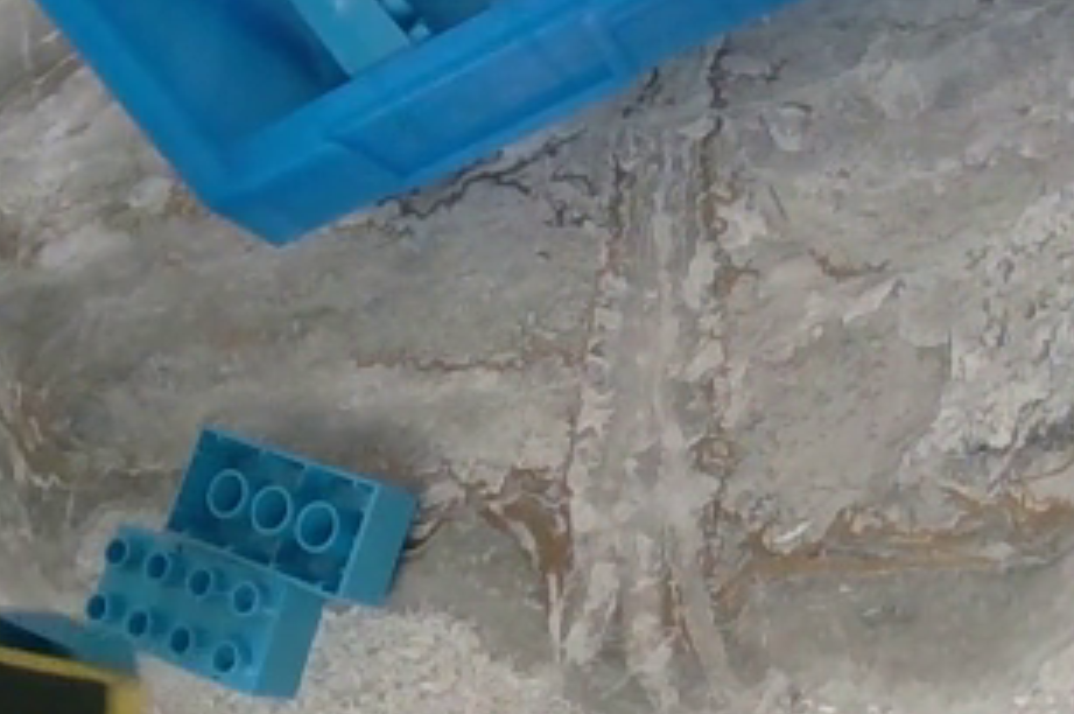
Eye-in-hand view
- Based on the photo, is the light blue plastic brick near [330, 530] narrow enough to grip with fingers that open to 0.7 in? True or false?
- False
- camera fixed. does the light blue plastic brick near [330, 530] move left or right to get centred horizontally?
- Right
